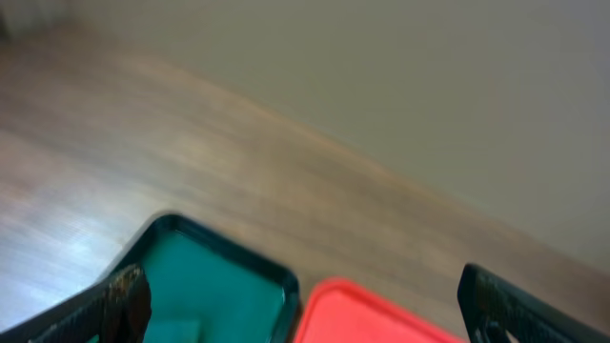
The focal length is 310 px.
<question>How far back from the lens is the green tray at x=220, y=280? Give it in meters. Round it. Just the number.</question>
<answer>0.37</answer>
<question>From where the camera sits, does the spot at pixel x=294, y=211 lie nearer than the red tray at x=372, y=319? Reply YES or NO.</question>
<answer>NO.</answer>
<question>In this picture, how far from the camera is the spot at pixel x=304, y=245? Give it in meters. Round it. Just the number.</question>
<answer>0.44</answer>
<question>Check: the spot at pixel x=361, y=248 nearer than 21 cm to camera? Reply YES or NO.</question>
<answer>NO.</answer>
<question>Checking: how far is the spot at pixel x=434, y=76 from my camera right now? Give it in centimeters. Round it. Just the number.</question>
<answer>48</answer>
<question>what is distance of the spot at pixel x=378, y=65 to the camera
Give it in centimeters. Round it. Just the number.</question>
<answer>50</answer>
